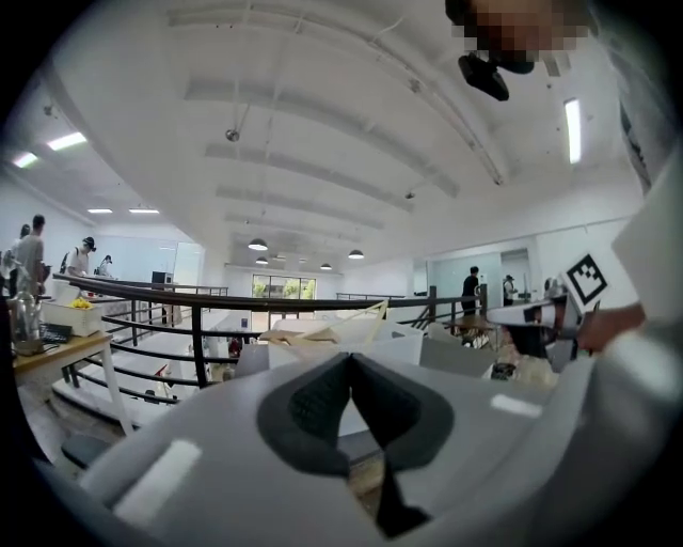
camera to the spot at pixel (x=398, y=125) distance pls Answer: 2.08 m
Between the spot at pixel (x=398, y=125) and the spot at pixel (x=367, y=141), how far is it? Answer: 0.61 m
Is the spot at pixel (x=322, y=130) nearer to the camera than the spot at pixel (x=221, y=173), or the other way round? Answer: the spot at pixel (x=322, y=130)
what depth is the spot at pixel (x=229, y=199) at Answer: 3.83 m
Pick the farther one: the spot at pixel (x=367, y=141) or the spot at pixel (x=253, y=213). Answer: the spot at pixel (x=253, y=213)
